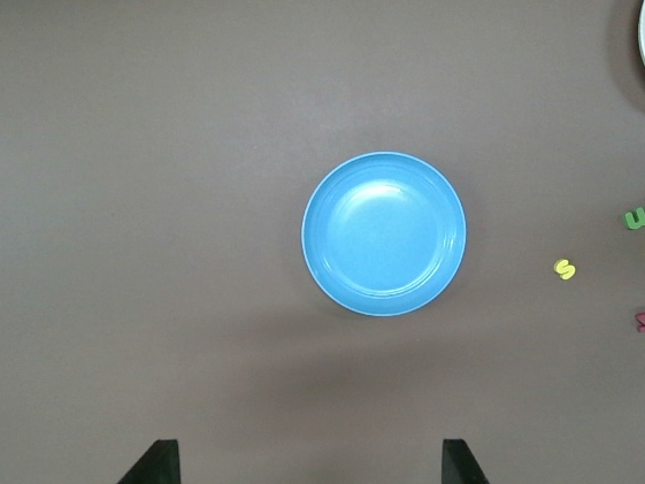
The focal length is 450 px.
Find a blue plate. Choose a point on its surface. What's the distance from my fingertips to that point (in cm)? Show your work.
Where the fingertips would meet: pixel (312, 449), depth ~ 16.4 cm
Blue plate: pixel (384, 230), depth ~ 55.4 cm
Forward = object depth - fingertip depth = 55.4 - 16.4 = 39.0 cm
Right of the fingertips ~ 6.5 cm
Down from the fingertips ~ -12.5 cm
Distance = sqrt(forward**2 + right**2 + down**2) = sqrt(39.0**2 + 6.5**2 + (-12.5)**2) = 41.5 cm
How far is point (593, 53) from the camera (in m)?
0.52
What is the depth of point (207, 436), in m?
0.60
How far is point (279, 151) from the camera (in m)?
0.54
